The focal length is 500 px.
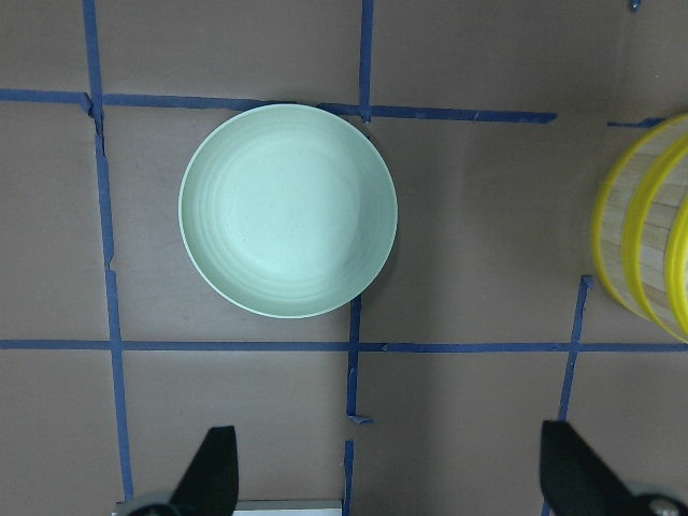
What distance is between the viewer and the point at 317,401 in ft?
1.77

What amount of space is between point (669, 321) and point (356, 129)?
0.31 metres

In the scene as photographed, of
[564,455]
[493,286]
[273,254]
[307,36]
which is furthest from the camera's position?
[493,286]

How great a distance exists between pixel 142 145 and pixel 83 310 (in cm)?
17.5

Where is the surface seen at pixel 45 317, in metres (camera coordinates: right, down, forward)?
(-0.298, 0.057, 0.492)

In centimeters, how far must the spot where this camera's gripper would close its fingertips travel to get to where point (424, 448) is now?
44.0

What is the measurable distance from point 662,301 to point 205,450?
41.2 centimetres

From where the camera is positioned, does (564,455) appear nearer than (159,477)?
Yes

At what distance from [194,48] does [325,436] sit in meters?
0.41

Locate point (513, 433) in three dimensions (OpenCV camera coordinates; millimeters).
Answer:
(189, 198, 567)

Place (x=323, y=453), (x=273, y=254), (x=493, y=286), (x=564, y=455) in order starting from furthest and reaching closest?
(x=323, y=453)
(x=493, y=286)
(x=273, y=254)
(x=564, y=455)

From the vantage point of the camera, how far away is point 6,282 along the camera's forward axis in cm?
48.0

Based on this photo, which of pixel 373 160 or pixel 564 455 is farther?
pixel 373 160

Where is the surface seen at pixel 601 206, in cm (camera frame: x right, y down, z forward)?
(25.2, -5.2, 49.3)

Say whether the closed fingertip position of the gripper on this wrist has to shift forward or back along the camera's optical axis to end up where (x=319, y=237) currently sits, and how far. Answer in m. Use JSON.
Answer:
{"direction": "forward", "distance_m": 0.326}

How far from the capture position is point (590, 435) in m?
0.58

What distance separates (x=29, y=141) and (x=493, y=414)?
542 millimetres

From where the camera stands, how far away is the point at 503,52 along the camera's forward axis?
1.502ft

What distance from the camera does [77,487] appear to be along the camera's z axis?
1.787 feet

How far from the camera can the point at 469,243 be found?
1.653 ft

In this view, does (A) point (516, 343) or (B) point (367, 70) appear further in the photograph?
(A) point (516, 343)

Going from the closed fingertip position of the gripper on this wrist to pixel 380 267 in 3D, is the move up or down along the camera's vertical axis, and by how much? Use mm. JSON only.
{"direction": "up", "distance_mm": 51}

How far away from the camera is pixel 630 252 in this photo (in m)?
0.45

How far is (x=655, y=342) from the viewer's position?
550 mm

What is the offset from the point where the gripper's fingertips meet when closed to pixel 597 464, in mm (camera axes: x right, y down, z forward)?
(49, -7, -39)

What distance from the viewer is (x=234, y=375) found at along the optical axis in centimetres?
52.3

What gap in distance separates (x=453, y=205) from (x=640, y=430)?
1.173 ft
